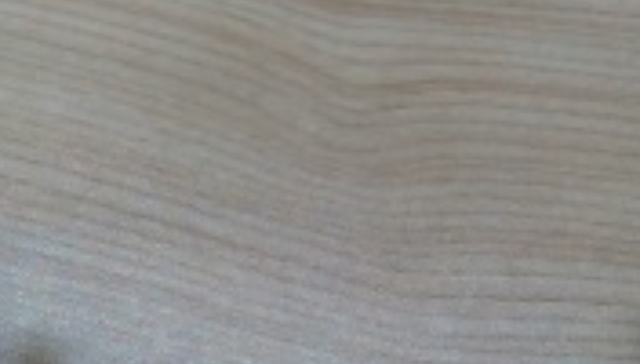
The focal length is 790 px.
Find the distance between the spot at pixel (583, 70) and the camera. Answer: 12.7 cm
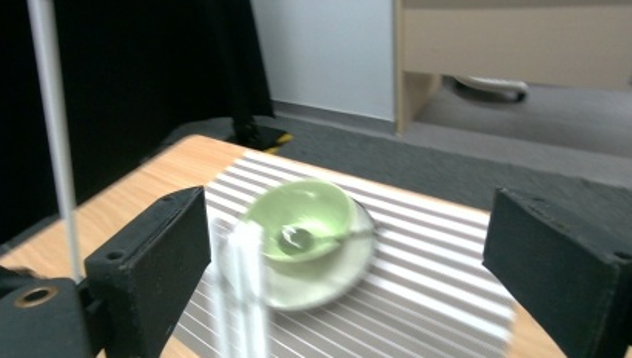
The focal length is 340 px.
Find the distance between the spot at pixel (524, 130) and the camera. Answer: 150.3 cm
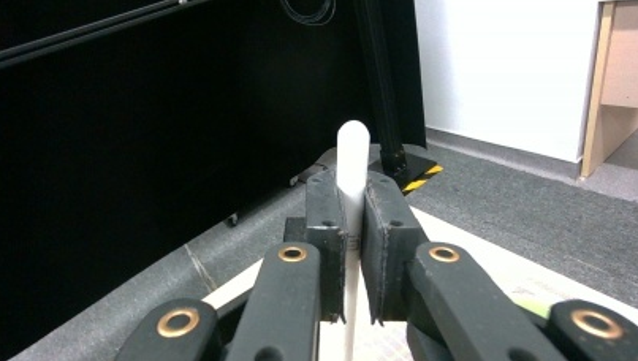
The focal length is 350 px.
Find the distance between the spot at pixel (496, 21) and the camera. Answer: 134.7 cm
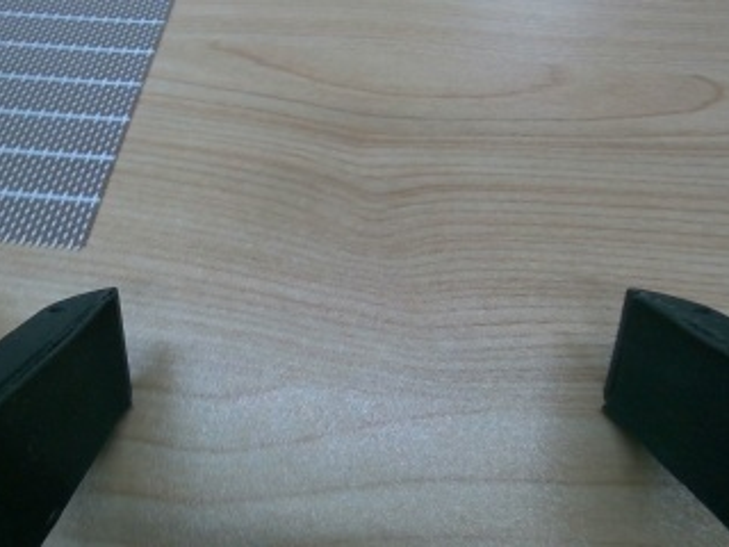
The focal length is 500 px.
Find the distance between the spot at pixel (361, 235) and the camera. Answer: 11.5 cm
